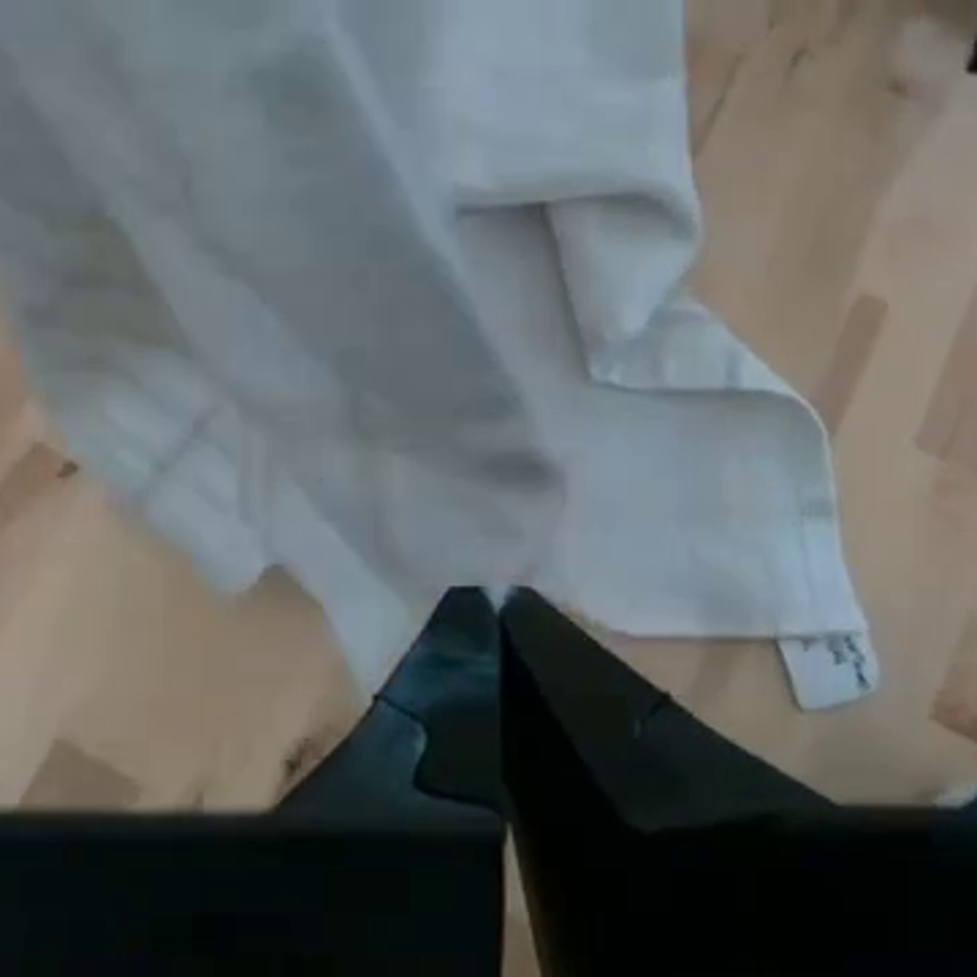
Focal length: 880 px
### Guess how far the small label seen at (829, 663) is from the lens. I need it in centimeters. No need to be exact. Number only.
36

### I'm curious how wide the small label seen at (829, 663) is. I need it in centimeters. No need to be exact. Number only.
4

